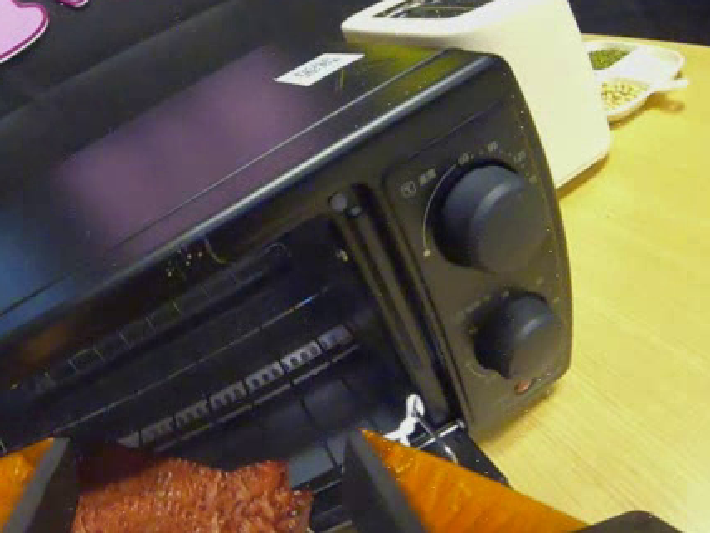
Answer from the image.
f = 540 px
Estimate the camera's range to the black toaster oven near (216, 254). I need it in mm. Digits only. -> 133
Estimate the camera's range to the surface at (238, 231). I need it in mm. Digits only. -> 134
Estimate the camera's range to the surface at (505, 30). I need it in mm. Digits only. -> 307
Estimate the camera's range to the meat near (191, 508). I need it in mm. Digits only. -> 177
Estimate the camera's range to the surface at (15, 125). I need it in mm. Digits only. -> 567
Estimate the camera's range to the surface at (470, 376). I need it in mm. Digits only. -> 207
